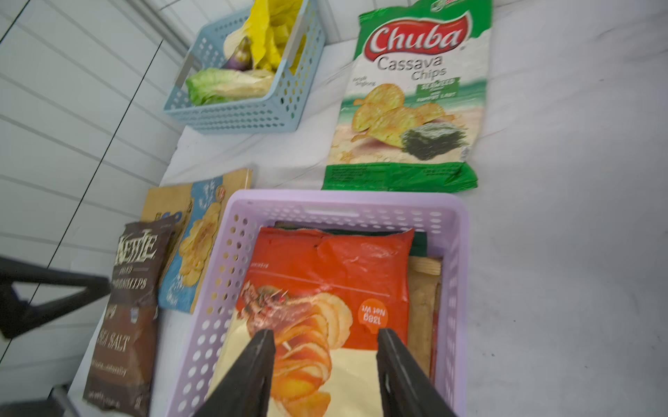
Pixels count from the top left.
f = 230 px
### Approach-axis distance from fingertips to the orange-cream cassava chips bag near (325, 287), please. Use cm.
11.1 centimeters.

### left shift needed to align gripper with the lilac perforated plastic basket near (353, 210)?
No.

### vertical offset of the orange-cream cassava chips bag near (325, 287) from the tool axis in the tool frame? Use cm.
7.9 centimeters down.

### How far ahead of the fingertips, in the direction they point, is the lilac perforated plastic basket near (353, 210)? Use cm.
14.6 centimeters.

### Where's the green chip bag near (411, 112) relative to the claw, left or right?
Right.

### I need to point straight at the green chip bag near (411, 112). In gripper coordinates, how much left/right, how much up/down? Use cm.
10.9 centimeters right; 5.8 centimeters up.

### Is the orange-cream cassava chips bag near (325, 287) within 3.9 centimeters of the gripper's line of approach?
No.

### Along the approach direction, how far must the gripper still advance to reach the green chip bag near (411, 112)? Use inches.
10.1 inches.

